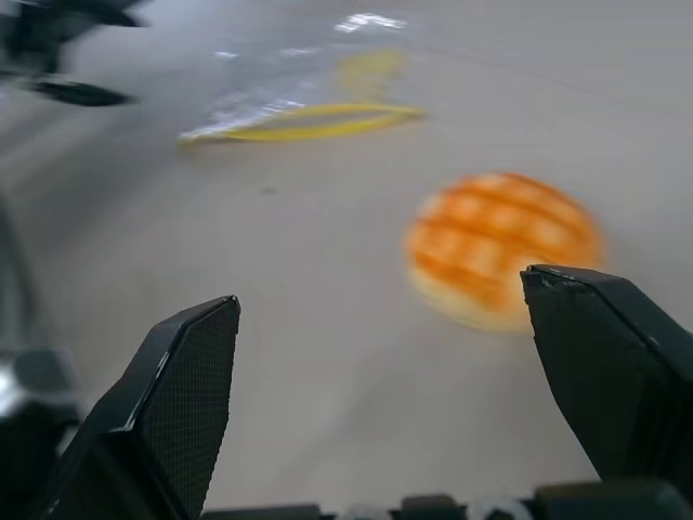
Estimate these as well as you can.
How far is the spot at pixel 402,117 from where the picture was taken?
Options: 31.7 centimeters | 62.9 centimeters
31.7 centimeters
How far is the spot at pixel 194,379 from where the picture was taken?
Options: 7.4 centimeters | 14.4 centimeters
7.4 centimeters
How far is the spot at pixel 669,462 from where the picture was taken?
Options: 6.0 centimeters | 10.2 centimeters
6.0 centimeters
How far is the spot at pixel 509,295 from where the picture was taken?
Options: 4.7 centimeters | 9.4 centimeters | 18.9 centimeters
18.9 centimeters
